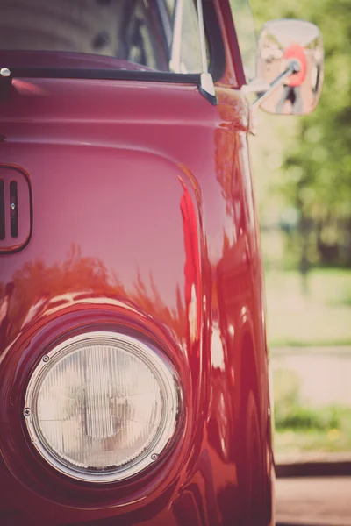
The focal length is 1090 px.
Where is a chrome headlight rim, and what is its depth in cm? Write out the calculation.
Pixel: (156, 369)
Opposite edges: (26, 429), (179, 385)
Apparent size = sqrt((179 - 26)^2 + (429 - 385)^2) = 159 px
Physical size ≈ 19.8 cm
Distance from the camera = focal length * physical size / apparent size = 1090 * 19.8 / 159 = 135.7 cm
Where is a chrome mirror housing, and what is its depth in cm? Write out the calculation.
Pixel: (290, 67)
Opposite edges: (290, 20), (290, 114)
Apparent size = 114 - 20 = 94 px
Physical size ≈ 15.8 cm
Distance from the camera = focal length * physical size / apparent size = 1090 * 15.8 / 94 = 183.2 cm
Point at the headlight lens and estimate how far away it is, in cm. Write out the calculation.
Pixel: (101, 406)
Opposite edges: (31, 436), (175, 376)
Apparent size = sqrt((175 - 31)^2 + (436 - 376)^2) = 156 px
Physical size ≈ 19.3 cm
Distance from the camera = focal length * physical size / apparent size = 1090 * 19.3 / 156 = 134.9 cm
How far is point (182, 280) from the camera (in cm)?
140.4
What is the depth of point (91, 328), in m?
1.353
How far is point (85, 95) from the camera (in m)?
1.441
